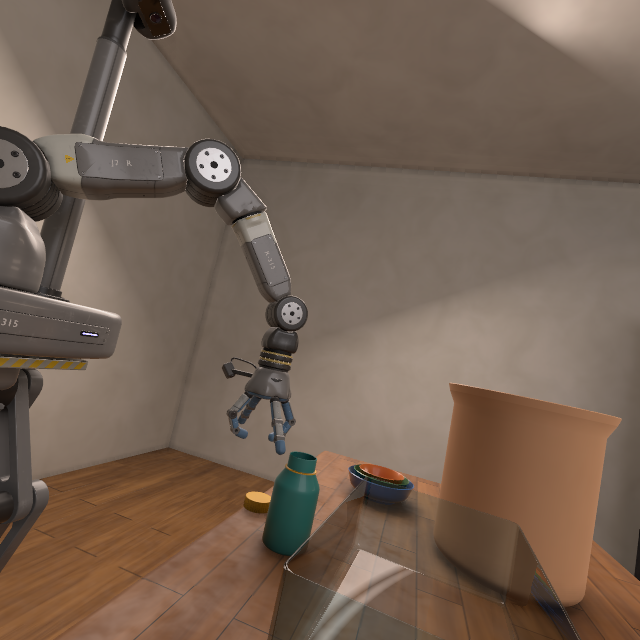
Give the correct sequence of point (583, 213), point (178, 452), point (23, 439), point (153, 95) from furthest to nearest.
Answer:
point (178, 452) > point (583, 213) > point (153, 95) > point (23, 439)

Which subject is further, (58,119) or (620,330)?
(620,330)

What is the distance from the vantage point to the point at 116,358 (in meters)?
2.79

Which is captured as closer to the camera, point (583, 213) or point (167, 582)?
point (167, 582)

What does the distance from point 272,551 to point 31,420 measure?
241.6 centimetres

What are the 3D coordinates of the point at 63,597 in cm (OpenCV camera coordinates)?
(-99.0, 107.1, 144.5)

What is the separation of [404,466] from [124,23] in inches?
121.53

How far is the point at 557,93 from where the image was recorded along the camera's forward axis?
2288 millimetres

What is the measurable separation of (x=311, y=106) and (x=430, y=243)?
147.5cm

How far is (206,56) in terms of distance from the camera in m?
2.62

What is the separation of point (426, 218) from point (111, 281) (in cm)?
258.4

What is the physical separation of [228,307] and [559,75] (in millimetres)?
3024

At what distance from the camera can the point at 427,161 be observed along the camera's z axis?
3.27 metres

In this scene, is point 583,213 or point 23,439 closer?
point 23,439

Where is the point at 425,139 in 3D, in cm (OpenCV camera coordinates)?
(84.0, -143.8, 298.2)

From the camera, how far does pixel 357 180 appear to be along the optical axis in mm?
3552

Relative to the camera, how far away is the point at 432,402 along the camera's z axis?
305.6 cm

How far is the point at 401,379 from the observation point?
3148mm

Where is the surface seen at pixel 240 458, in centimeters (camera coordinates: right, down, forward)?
(-71.9, 125.2, 338.5)

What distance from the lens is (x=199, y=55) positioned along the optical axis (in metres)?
2.62

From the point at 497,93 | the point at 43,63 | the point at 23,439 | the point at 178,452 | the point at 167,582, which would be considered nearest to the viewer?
the point at 167,582

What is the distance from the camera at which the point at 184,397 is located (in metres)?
3.63

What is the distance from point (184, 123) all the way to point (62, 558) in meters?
2.98
